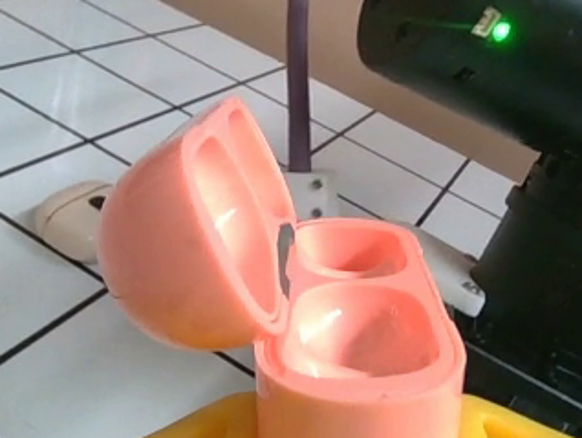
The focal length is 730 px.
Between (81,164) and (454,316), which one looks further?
(81,164)

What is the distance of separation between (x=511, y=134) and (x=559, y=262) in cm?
4.4

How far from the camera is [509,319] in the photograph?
0.218 m

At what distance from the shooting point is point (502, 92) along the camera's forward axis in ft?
0.578

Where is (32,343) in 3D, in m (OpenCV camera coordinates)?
(-0.109, 0.052, 0.315)

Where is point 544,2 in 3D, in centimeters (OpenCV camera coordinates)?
(6.0, -5.1, 16.5)

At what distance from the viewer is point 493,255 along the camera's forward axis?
22.8 centimetres

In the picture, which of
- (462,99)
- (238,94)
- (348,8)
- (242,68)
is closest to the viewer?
(462,99)

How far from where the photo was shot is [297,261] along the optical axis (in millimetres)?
85

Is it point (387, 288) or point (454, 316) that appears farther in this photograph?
point (454, 316)

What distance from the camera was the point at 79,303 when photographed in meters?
0.345

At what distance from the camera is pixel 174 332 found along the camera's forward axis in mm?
73

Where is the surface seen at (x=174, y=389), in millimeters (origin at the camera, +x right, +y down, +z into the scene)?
(-49, 73, 319)

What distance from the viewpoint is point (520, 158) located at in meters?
0.699

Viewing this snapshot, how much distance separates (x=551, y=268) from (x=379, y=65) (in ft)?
0.265

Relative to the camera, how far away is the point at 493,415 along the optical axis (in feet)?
0.265

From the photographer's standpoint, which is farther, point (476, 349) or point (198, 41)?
point (198, 41)

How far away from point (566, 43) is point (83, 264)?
269 mm

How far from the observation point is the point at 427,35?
167 mm

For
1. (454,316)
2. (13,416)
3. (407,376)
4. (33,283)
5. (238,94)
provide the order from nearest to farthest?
1. (407,376)
2. (454,316)
3. (13,416)
4. (33,283)
5. (238,94)

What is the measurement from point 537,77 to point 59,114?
0.380 metres

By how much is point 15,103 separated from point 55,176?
0.087m

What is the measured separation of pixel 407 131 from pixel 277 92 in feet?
0.419
